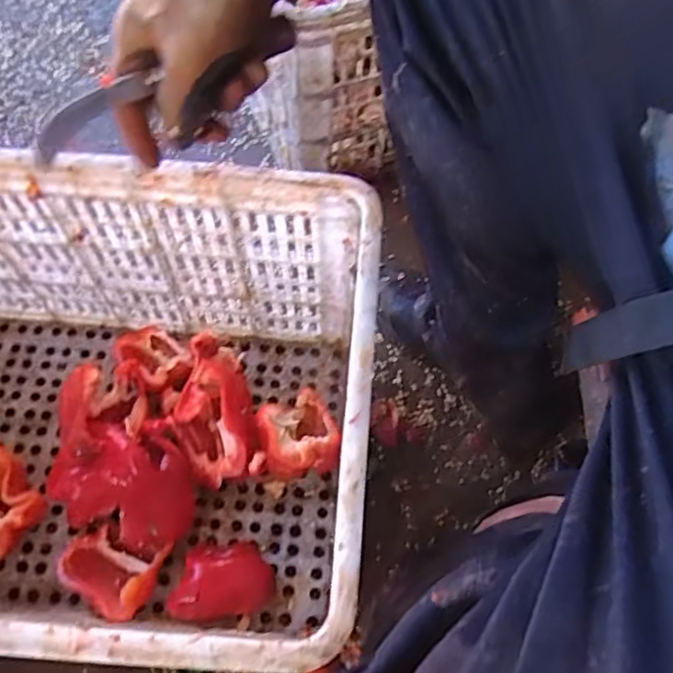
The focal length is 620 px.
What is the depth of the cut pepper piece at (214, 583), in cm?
55.9
